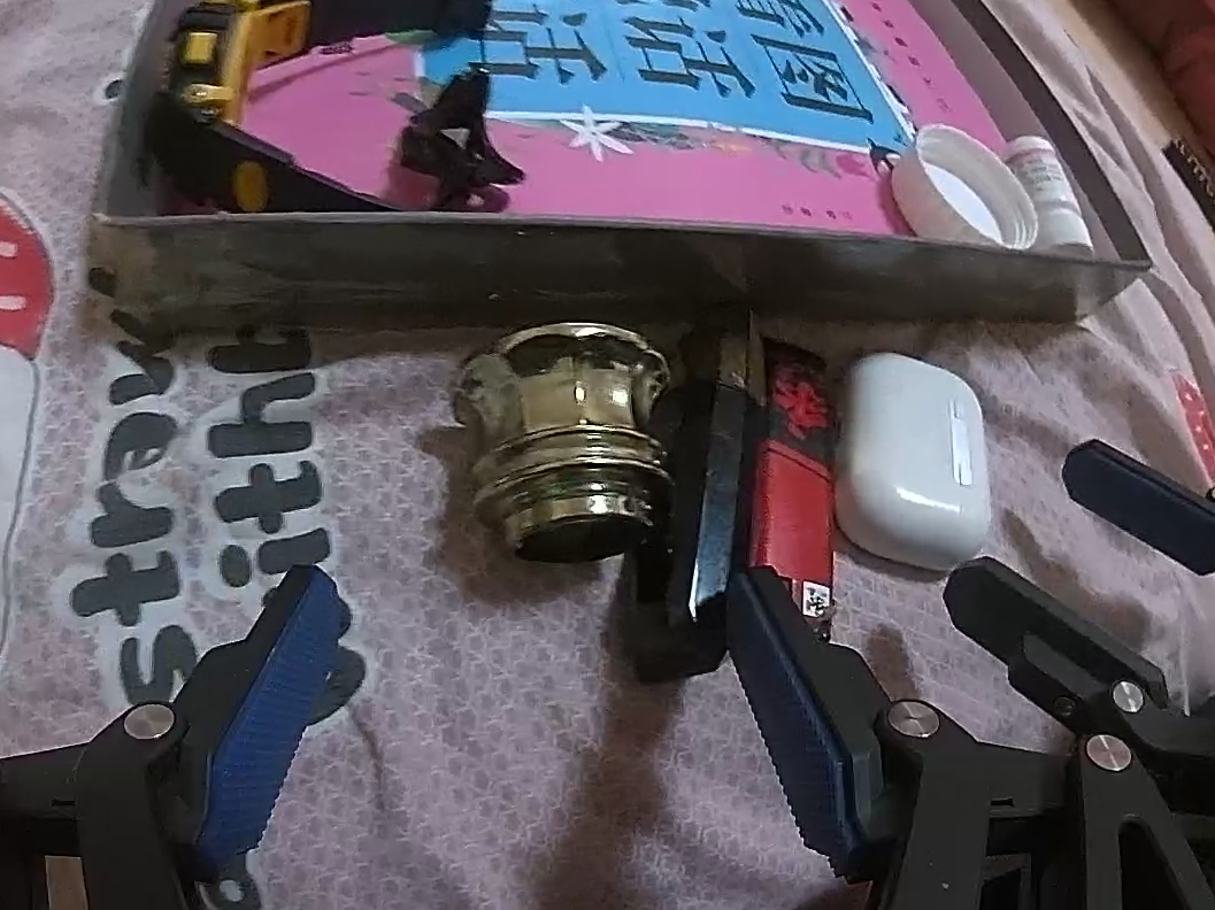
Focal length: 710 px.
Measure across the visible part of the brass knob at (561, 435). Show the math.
True size ≈ 4.5 cm
Opposite edges: (560, 562), (562, 322)
Size in the image = √((562 − 560)² + (562 − 322)²) = 240 px
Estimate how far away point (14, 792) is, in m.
0.058
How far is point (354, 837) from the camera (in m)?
0.108
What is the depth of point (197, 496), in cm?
12.3
